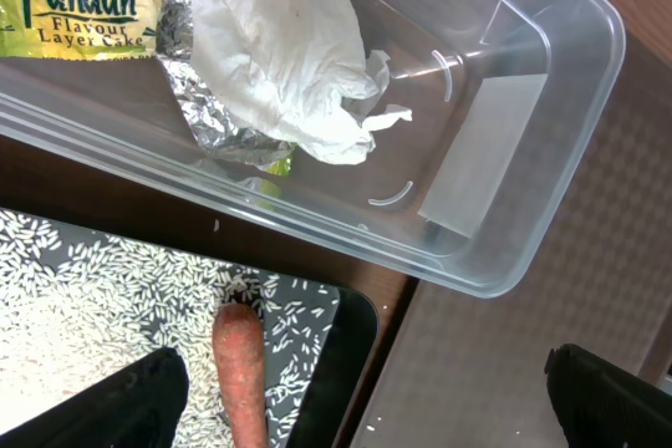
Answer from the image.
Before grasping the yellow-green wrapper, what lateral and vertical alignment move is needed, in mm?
Left: 122 mm, then up: 72 mm
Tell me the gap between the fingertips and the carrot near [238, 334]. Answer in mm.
135 mm
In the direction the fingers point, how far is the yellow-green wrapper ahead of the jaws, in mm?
118 mm
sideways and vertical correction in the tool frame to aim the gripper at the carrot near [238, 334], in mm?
Left: 65 mm, then down: 72 mm
